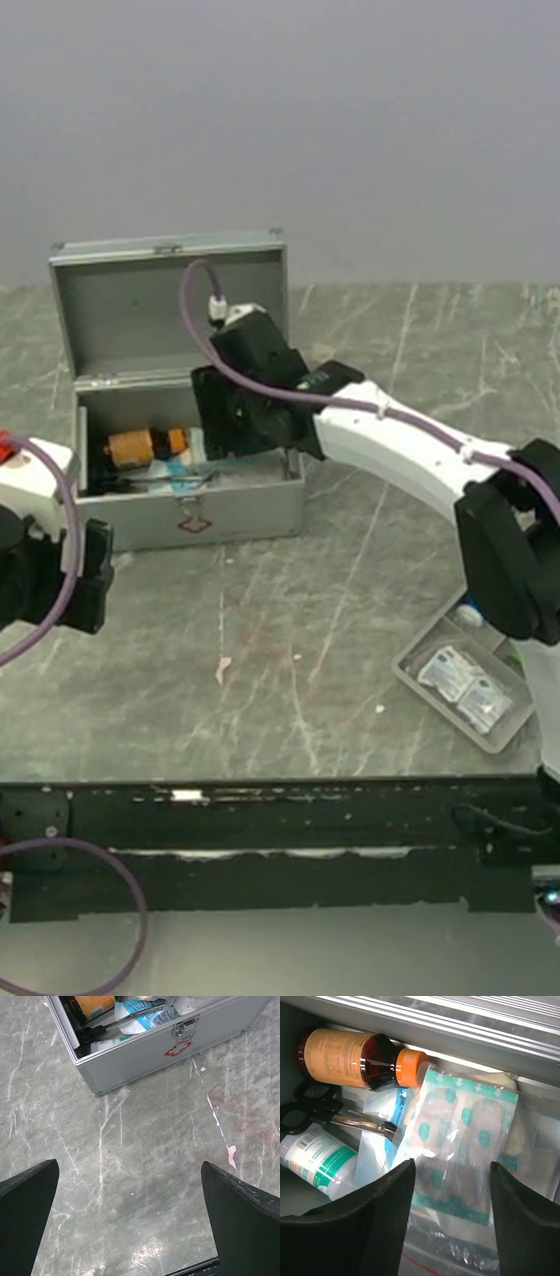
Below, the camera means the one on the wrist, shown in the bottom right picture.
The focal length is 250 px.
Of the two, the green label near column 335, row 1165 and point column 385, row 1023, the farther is the green label near column 335, row 1165.
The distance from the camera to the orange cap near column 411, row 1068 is 18.8 centimeters.
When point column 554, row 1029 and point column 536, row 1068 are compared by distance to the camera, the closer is point column 554, row 1029.
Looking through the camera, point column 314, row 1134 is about 23.1 centimeters away.
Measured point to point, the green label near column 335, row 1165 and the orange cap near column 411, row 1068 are 10.0 centimeters apart.
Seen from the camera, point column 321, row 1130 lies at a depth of 23.9 centimeters.
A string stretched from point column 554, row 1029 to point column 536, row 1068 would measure 4.4 centimeters.
